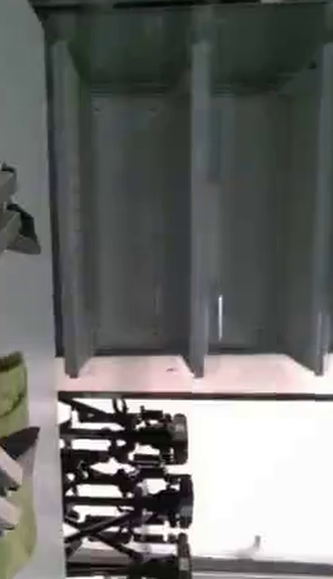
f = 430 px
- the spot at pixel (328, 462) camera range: 1.85 m.
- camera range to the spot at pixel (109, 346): 1.56 m.
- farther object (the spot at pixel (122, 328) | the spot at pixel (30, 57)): The spot at pixel (122, 328).
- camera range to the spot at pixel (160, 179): 1.51 m.
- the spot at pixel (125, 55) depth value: 1.27 m.
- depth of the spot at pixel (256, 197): 1.55 m.
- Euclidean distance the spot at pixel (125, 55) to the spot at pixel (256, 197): 0.63 m.
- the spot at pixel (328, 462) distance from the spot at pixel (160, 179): 1.39 m.
